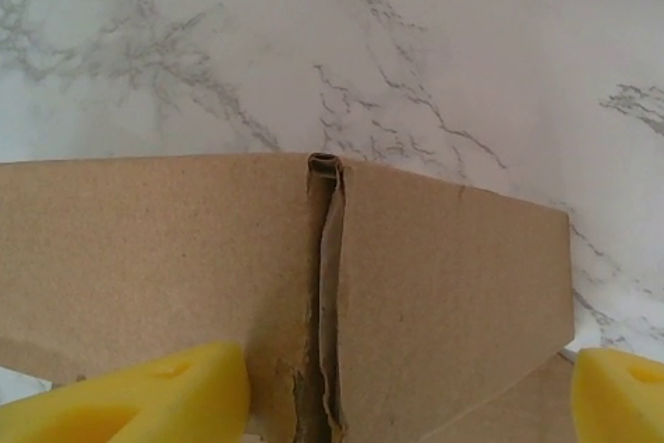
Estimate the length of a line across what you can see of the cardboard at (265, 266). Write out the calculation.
Real span ≈ 4.7 cm
Endpoints: (265, 154), (265, 439)
Span in the image = 439 − 154 = 285 px
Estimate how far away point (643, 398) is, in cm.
7.0
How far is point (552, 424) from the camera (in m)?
0.213
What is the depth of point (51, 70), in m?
0.433
